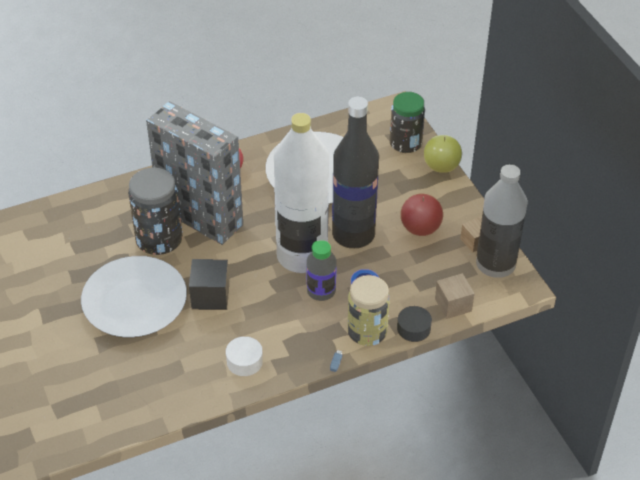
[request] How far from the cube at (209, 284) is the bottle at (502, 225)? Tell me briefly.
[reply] Approximately 48 cm.
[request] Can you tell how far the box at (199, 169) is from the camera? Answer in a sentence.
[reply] The box at (199, 169) sits about 211 cm away.
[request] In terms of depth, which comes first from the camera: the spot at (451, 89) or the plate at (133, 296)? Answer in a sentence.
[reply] The plate at (133, 296) is closest.
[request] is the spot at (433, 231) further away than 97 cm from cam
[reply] Yes
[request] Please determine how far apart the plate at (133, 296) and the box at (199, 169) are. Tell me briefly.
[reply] Roughly 24 cm in a straight line.
